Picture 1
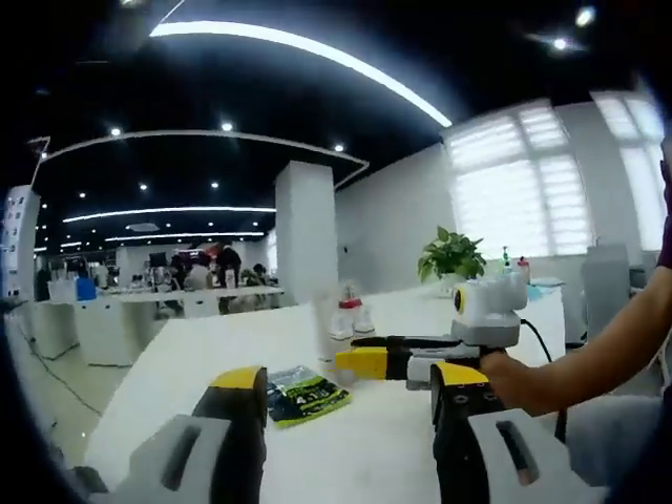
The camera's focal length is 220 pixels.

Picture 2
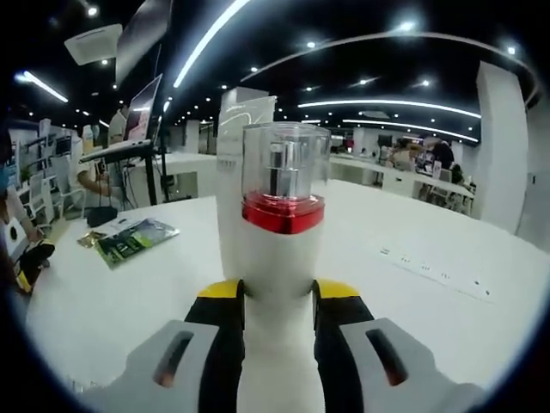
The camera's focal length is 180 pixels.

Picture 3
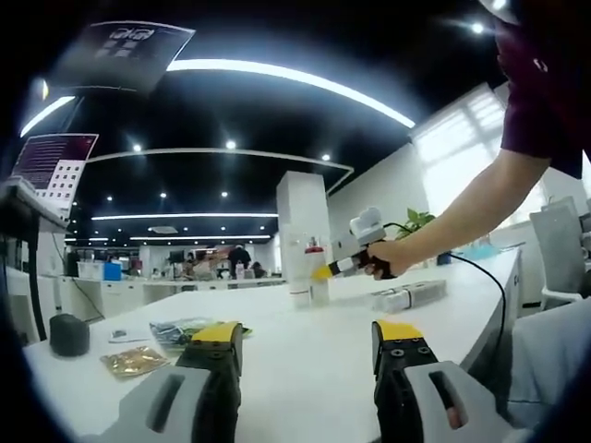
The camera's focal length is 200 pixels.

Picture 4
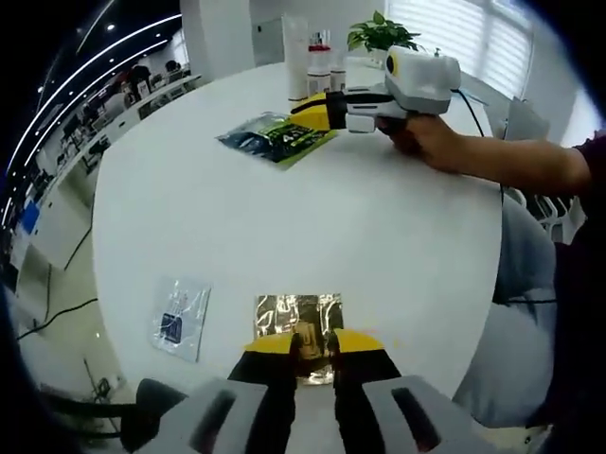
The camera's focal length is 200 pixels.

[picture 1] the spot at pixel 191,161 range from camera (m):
2.48
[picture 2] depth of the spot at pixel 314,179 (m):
0.08
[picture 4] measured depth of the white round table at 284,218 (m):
0.17
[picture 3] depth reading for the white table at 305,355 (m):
0.15
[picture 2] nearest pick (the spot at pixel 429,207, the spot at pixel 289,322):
spot at pixel 289,322
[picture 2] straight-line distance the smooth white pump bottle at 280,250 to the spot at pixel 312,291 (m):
0.04
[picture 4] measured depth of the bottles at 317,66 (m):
0.20
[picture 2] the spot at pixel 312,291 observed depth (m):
0.10
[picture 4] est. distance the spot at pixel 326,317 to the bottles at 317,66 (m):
0.30
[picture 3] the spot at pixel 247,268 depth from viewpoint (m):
3.48
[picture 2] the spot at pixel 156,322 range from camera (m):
0.12
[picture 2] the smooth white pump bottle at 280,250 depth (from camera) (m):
0.08
